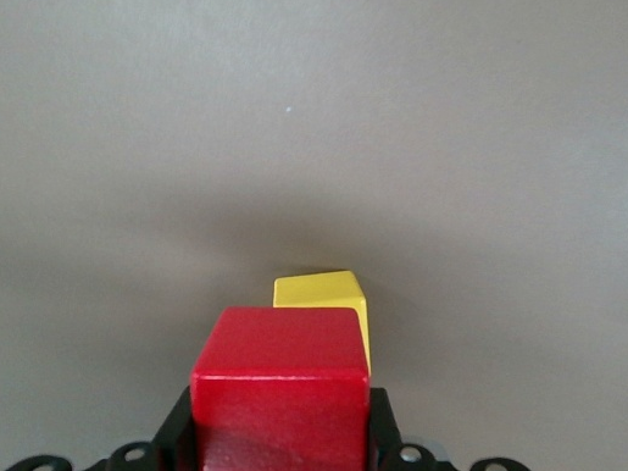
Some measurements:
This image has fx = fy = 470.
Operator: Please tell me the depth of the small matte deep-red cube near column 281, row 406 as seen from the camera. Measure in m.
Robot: About 0.134 meters.
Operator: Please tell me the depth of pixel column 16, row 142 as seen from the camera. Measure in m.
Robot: About 0.268 meters.
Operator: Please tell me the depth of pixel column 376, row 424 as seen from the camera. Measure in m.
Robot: About 0.133 meters.
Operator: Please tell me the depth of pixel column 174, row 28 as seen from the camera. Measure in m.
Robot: About 0.261 meters.
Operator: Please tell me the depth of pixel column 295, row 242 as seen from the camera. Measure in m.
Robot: About 0.294 meters.
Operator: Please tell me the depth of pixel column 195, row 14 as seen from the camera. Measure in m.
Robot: About 0.260 meters.
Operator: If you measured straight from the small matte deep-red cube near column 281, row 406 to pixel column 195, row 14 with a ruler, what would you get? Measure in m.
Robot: About 0.220 meters.
